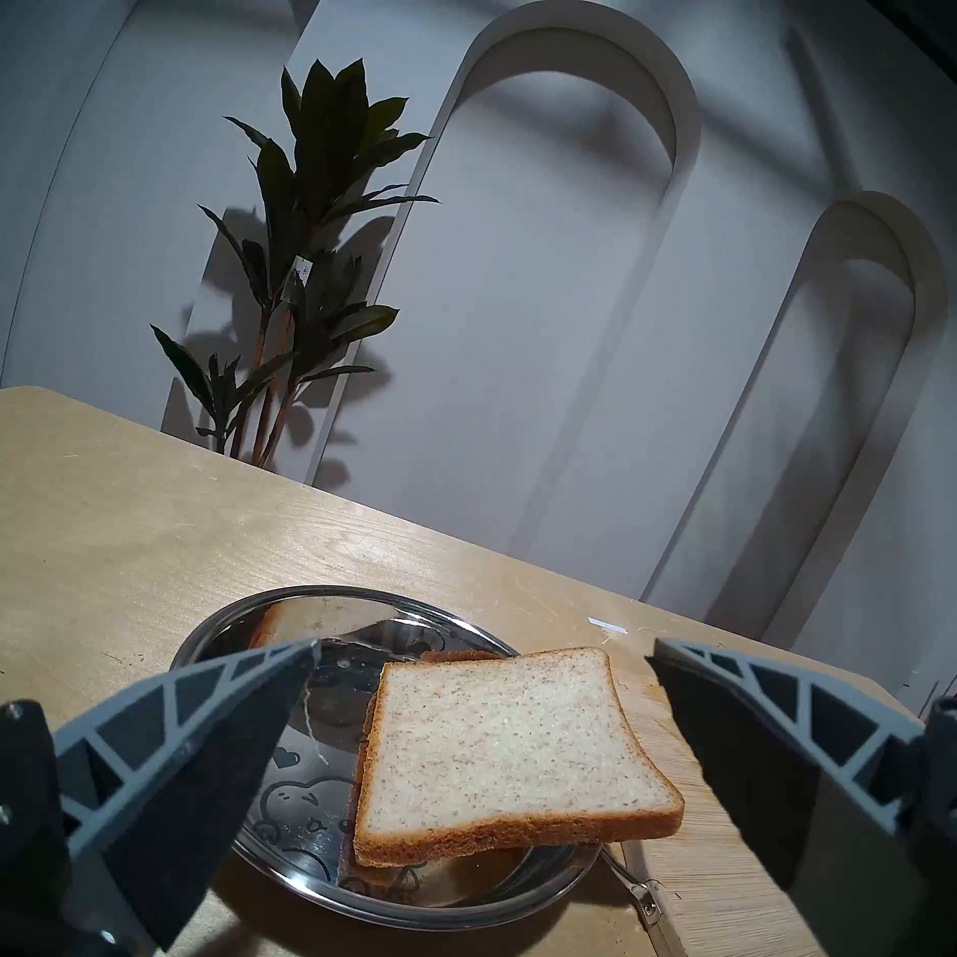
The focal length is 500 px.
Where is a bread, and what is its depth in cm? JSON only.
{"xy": [518, 750], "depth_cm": 22.0}
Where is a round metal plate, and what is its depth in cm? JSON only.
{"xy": [295, 835], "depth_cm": 17.5}
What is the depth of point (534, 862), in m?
0.182
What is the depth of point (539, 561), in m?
1.816
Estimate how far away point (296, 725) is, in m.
0.229
